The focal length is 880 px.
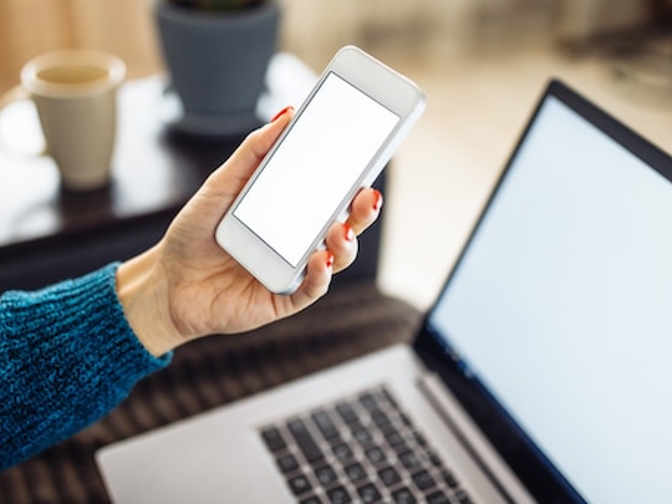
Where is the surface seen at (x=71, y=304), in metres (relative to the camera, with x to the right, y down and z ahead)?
(-0.18, 0.03, 0.58)

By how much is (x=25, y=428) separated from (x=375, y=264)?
0.42 meters

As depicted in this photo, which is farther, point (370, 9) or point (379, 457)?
point (370, 9)

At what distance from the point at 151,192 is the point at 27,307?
23cm

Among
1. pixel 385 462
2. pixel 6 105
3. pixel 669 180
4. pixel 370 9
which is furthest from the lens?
pixel 370 9

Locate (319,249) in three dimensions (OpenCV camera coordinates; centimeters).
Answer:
(-1, 0, 55)

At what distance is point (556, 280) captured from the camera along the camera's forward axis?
586mm

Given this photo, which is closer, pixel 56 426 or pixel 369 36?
pixel 56 426

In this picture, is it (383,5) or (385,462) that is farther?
(383,5)

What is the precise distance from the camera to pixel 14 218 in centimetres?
75

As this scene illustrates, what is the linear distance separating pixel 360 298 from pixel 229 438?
260 mm

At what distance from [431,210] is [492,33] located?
2.59ft

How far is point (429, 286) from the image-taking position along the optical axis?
140 centimetres

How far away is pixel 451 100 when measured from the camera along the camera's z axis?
1.98 metres

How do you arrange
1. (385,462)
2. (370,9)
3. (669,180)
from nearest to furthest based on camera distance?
(669,180) → (385,462) → (370,9)

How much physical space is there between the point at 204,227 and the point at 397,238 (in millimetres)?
949

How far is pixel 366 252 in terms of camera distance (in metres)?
0.89

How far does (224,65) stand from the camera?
2.72ft

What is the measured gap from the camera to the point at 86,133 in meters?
0.75

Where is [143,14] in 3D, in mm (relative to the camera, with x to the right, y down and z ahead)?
(-403, -498, 1826)

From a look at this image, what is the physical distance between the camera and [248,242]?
0.57m

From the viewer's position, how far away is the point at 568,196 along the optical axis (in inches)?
22.9

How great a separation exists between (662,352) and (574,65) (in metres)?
1.76
